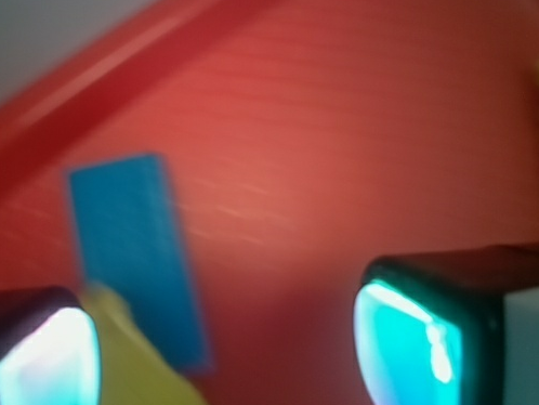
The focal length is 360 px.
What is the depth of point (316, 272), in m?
0.11
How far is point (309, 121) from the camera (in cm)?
12.0
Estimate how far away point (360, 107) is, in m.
0.12
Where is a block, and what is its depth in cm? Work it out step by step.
Pixel: (141, 256)
Endpoints: (109, 163), (155, 344)
Apparent size = √((155 − 109)² + (344 − 163)²) = 187 px
True size ≈ 5.5 cm
Distance = focal length × true size ÷ apparent size = 360 × 5.5 ÷ 187 = 10.6 cm
